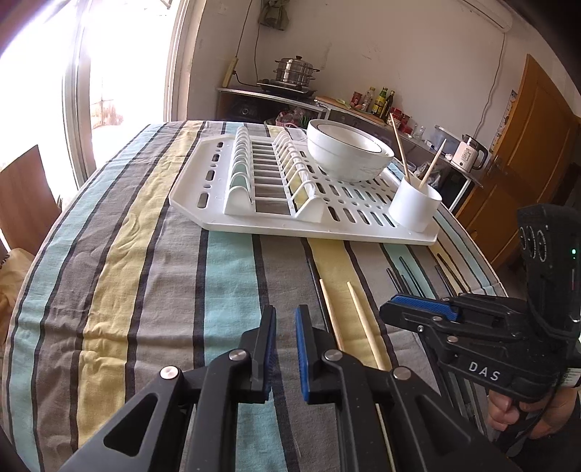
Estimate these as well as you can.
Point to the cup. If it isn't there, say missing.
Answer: (414, 207)
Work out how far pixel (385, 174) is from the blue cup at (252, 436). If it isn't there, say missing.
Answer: missing
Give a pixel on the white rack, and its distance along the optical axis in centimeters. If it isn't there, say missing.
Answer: (203, 203), 23.0 cm
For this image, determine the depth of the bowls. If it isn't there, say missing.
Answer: 30.0 cm, roughly.
